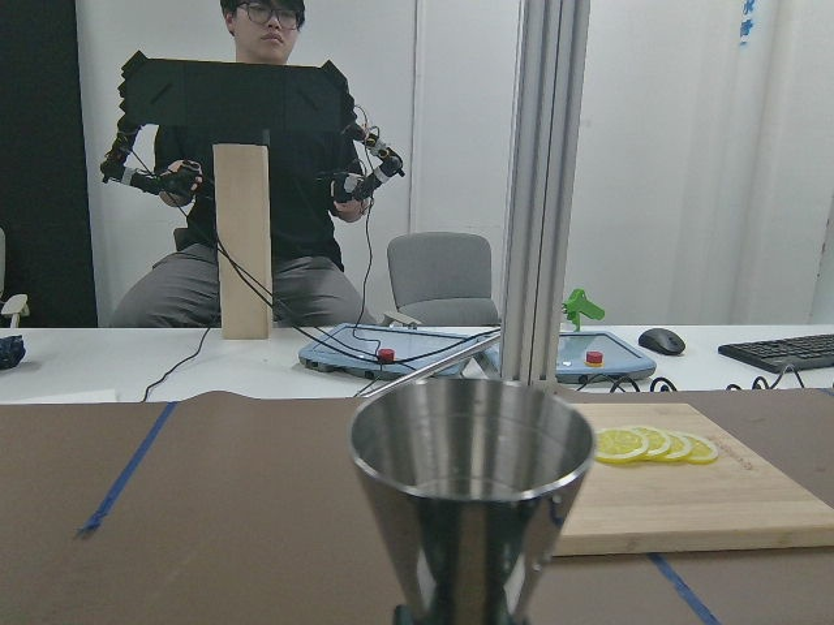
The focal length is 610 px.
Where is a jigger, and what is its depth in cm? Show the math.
Location: (447, 507)
Endpoints: (369, 501), (572, 501)
Apparent span = 572 - 369 = 203 px
True span: about 6.0 cm
Distance = focal length * true span / apparent span = 610 * 6.0 / 203 = 18.0 cm
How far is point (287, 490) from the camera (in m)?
0.50
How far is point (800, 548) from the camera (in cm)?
44.4
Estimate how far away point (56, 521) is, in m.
0.45
